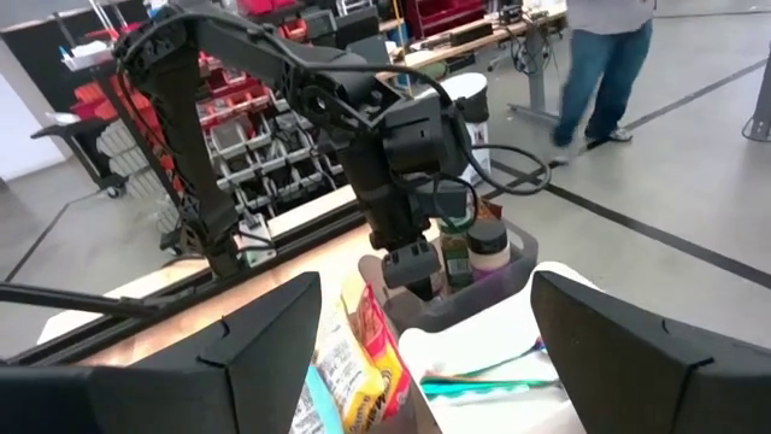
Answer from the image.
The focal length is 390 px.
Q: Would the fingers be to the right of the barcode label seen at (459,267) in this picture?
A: Nope
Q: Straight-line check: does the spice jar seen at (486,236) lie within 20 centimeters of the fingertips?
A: Nope
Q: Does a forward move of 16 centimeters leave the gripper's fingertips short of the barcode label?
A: Yep
